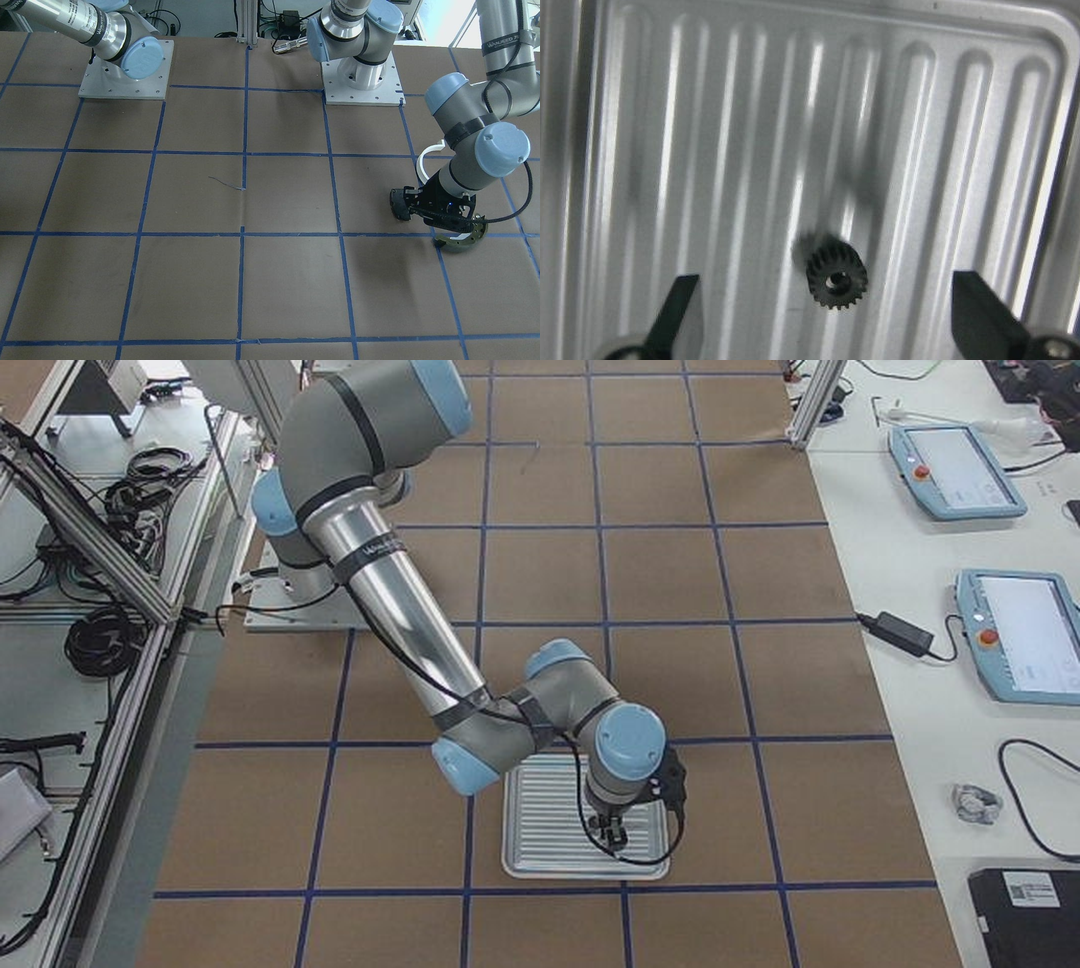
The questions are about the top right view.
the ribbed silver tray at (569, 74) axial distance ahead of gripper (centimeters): 1.8
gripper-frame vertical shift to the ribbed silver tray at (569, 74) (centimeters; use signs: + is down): -7.1
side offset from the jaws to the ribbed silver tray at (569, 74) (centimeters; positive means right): -8.9
